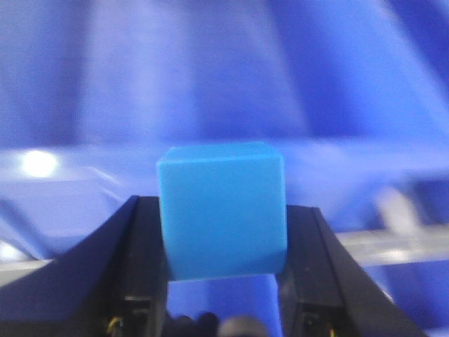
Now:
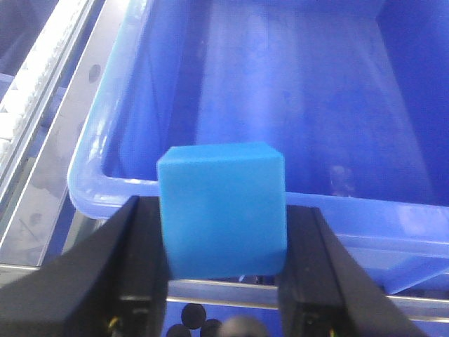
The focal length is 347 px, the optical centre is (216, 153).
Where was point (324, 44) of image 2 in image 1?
[213, 19]
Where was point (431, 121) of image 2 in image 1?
[307, 83]
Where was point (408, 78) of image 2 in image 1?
[289, 45]
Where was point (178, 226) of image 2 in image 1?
moved
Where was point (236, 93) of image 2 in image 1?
[121, 74]
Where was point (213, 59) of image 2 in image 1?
[96, 42]
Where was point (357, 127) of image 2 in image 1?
[243, 96]
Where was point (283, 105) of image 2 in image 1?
[171, 82]
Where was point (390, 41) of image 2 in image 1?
[275, 11]
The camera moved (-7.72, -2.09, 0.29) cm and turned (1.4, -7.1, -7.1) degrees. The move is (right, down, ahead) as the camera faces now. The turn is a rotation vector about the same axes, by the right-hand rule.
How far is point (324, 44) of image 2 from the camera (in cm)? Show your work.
In image 1: (213, 19)
Lens distortion: small
With the camera's turn undone = (213, 19) rotated by (-1.4, 7.1, 7.1) degrees = (272, 31)
Disparity in x = 272 - 324 = -52 px
Pixels from centre = 272 - 216 = 56 px
Depth = (focal length * move right - pixels from centre * move ahead) / disparity = (347 * (-7.72) - 56 * 0.29) / (-52) = (-2678.84 - 16.24) / (-52) = -2695.08 / (-52) = 51.8 cm
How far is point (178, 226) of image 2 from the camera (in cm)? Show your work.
In image 1: it moved, so can't triangulate
Depth by eye ≈ 9.6 cm
